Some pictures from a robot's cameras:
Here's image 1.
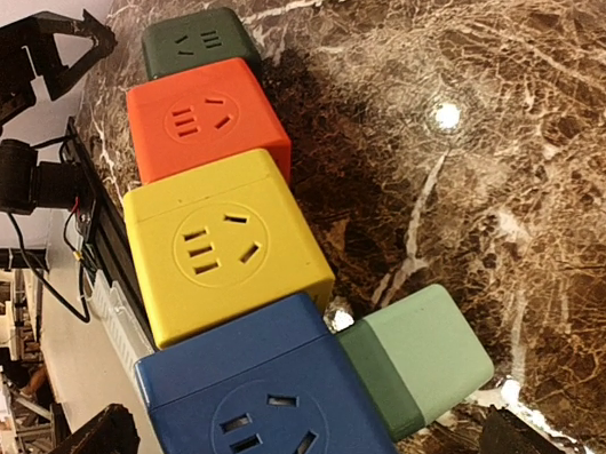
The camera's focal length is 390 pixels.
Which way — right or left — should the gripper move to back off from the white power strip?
right

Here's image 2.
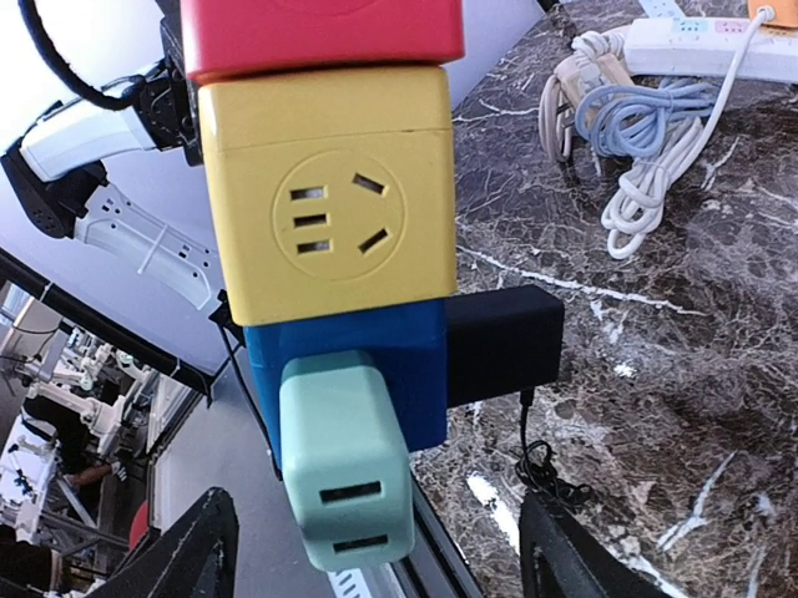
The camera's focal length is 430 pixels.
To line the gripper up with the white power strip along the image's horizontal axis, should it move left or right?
right

